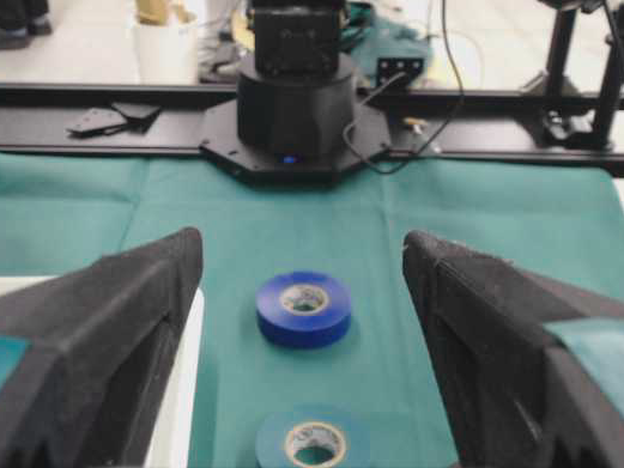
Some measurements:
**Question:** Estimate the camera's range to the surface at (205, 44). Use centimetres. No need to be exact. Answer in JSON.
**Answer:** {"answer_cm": 321}

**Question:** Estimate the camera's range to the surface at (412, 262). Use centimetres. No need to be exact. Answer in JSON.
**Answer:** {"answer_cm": 17}

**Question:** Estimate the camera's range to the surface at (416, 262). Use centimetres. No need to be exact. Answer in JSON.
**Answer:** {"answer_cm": 16}

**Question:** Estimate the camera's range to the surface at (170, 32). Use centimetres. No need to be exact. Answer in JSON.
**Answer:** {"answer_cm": 275}

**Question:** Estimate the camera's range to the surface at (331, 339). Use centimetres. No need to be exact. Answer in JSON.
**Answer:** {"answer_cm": 57}

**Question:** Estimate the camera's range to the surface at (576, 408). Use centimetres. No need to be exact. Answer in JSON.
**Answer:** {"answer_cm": 9}

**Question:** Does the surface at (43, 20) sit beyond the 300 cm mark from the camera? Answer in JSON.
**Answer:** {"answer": true}

